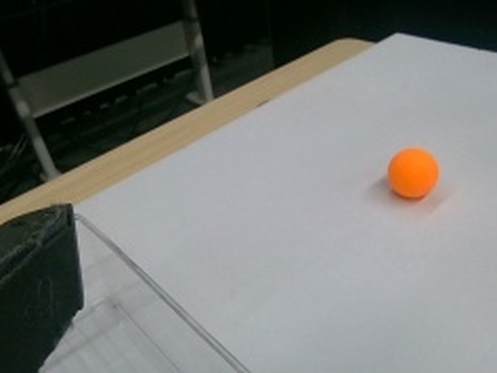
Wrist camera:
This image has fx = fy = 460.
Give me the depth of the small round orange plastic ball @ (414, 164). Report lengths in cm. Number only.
36.3
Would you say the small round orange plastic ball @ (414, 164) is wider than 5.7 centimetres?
No
